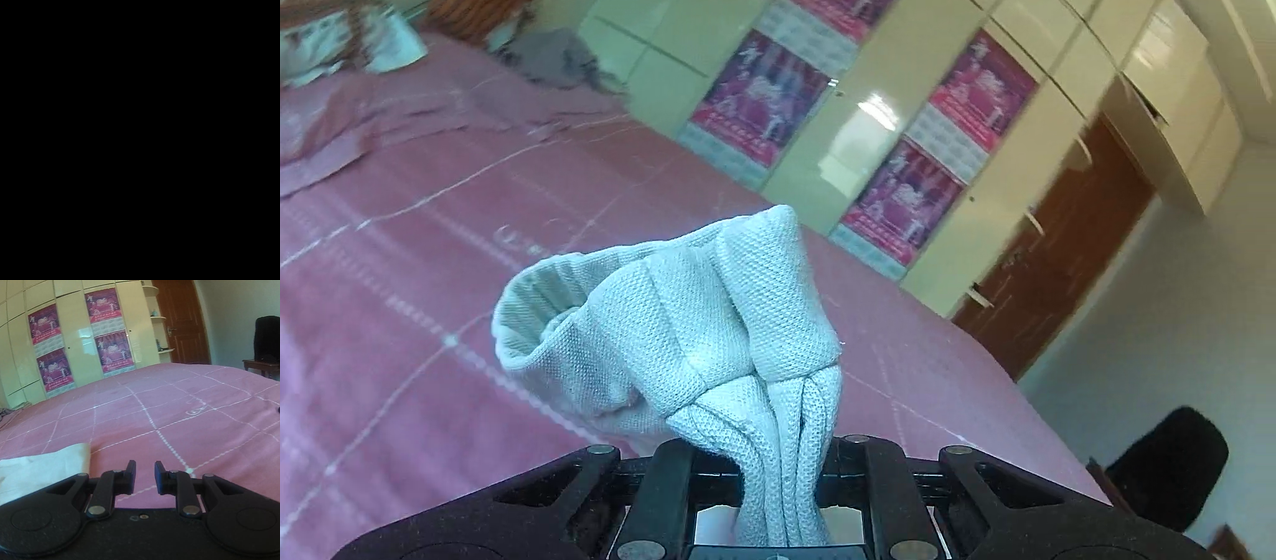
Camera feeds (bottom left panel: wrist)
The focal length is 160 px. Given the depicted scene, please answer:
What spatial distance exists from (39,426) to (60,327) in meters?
1.569

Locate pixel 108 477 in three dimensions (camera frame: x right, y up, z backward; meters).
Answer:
(-0.018, -0.033, -0.087)

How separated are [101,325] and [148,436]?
1.830 meters

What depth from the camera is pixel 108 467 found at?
0.245 meters

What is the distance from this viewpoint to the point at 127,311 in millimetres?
1652

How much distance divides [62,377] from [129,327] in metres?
1.011

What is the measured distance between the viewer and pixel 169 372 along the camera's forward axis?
2.756 ft

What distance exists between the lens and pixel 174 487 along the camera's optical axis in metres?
0.093

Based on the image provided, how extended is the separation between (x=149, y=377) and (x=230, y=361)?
2.139m

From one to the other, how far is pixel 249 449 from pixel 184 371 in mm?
665

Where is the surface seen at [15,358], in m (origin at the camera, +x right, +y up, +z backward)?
(-1.541, 0.776, -1.445)

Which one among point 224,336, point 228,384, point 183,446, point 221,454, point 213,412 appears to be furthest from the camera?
point 224,336

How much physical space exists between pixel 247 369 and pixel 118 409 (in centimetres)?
172.8

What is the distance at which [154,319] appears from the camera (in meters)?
1.868

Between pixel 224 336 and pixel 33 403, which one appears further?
pixel 224 336

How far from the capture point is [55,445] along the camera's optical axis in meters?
0.382

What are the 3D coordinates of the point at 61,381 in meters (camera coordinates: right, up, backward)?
(-0.949, 0.463, -1.737)

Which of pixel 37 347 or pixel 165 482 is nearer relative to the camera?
pixel 165 482

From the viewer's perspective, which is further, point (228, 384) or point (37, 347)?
point (37, 347)

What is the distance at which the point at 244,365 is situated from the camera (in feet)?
4.929

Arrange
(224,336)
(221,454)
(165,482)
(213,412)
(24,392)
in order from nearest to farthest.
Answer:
1. (165,482)
2. (221,454)
3. (213,412)
4. (24,392)
5. (224,336)

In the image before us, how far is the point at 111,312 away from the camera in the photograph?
1613mm

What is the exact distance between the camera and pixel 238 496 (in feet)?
0.188
